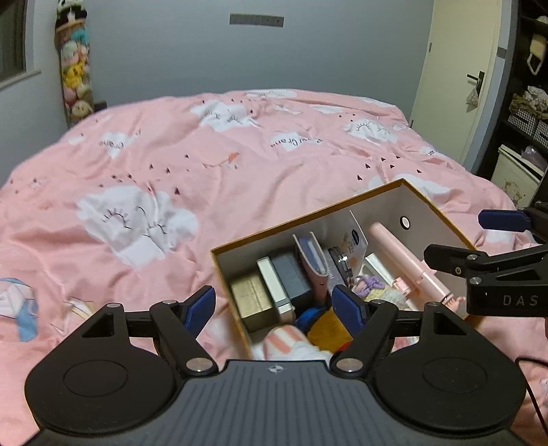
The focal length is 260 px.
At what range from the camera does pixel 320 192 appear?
467 millimetres

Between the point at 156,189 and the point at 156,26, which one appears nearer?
the point at 156,189

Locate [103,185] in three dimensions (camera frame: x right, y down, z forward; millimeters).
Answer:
(-339, -87, 420)

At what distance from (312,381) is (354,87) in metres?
2.543

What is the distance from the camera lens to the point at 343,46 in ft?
5.834

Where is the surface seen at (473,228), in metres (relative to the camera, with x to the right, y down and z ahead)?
(0.365, -0.001, 0.366)

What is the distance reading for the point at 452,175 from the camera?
19.59 inches

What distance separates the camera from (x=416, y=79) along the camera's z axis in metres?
2.054

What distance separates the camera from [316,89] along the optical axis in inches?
80.14

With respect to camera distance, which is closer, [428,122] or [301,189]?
[301,189]

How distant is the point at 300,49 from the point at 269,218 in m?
2.018

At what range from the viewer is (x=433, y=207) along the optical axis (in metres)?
0.307

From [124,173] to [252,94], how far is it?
85.7 centimetres

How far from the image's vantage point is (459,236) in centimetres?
27.3

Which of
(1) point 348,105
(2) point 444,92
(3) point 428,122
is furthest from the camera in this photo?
(3) point 428,122

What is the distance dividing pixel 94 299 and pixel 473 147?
2500mm

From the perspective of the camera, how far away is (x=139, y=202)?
1.413 ft

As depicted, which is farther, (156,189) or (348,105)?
(348,105)

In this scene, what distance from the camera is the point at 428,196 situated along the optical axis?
477 mm

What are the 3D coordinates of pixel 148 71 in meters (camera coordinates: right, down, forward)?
(-1.033, -1.280, 1.611)

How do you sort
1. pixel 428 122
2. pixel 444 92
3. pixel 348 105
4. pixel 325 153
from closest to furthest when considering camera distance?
pixel 325 153, pixel 348 105, pixel 444 92, pixel 428 122

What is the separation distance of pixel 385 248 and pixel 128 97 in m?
2.258

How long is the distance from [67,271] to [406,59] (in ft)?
9.486
